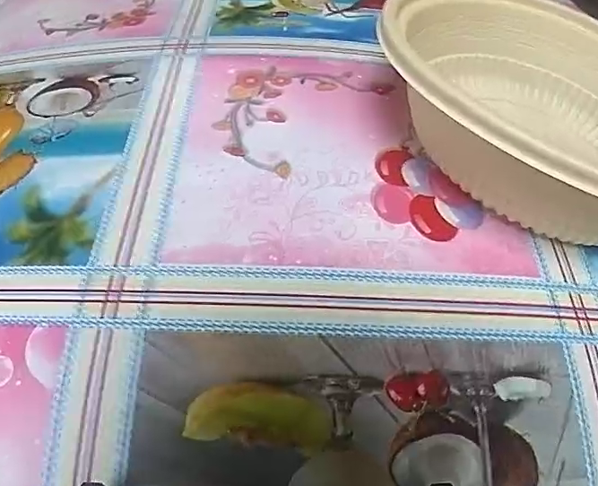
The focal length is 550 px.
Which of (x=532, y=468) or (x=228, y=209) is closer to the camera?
(x=532, y=468)

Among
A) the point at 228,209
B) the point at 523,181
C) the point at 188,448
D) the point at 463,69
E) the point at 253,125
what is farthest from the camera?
the point at 463,69

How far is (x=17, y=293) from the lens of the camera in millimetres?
149

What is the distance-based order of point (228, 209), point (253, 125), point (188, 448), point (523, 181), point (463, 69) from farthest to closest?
point (463, 69) > point (253, 125) > point (228, 209) > point (523, 181) > point (188, 448)

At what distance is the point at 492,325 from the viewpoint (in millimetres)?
152

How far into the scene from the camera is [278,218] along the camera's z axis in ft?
0.571

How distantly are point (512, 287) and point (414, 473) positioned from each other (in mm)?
70

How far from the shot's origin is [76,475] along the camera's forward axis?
11.6 centimetres

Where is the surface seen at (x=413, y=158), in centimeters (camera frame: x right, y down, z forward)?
(4.2, -3.2, 19.9)

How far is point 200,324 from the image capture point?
14.6cm

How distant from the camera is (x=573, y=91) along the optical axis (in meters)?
0.227

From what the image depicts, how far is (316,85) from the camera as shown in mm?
226

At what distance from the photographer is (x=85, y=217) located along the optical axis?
171 mm

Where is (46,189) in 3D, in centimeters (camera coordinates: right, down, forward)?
(-8.7, -2.1, 17.9)

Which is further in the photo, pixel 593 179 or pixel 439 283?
pixel 439 283

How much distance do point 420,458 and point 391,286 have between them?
5.2cm

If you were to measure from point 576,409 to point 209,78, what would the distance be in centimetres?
18.6

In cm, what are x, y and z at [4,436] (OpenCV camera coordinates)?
(-7.5, 4.7, 12.0)

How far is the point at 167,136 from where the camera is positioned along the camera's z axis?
19.9 cm

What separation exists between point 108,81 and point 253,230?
0.367 feet

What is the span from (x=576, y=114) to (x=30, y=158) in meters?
0.230

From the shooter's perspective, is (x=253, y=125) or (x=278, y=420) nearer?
(x=278, y=420)

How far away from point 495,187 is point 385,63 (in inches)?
4.24
